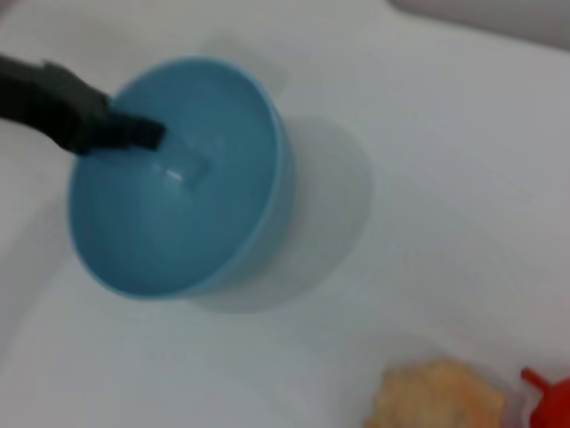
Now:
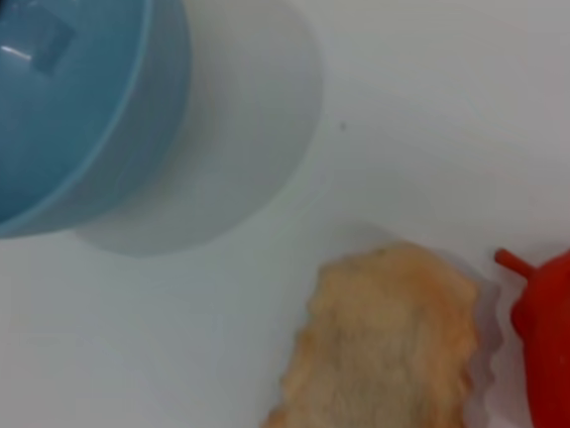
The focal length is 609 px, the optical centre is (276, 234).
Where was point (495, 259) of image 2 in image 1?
[521, 376]
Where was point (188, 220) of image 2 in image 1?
[280, 319]
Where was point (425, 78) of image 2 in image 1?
[473, 221]
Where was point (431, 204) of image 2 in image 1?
[474, 323]
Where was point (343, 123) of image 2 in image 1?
[406, 251]
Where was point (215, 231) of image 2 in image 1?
[301, 329]
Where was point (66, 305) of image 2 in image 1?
[182, 378]
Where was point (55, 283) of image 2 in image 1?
[175, 360]
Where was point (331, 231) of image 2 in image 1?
[393, 338]
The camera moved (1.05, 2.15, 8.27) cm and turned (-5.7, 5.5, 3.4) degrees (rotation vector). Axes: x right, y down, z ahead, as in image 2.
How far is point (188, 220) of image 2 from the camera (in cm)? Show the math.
In image 1: (280, 319)
Lens distortion: small
With the camera's turn undone = (280, 319) rotated by (5.7, -5.5, -3.4) degrees = (225, 259)
Shift in y = 259 - 220 = 39 px
Pixels from centre = 259 - 234 = 25 px
Depth = (focal length * move down - pixels from centre * move ahead) / shift = (609 * 2.15 - 25 * 8.27) / 39 = (1309.35 - 206.75) / 39 = 1102.6 / 39 = 28.3 cm
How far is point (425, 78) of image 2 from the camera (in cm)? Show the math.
In image 1: (473, 221)
Lens distortion: small
With the camera's turn undone = (473, 221) rotated by (5.7, -5.5, -3.4) degrees = (409, 151)
Shift in y = 151 - 78 = 73 px
Pixels from centre = 151 - 234 = -83 px
Depth = (focal length * move down - pixels from centre * move ahead) / shift = (609 * 2.15 - (-83) * 8.27) / 73 = (1309.35 - (-686.41)) / 73 = 1995.76 / 73 = 27.3 cm
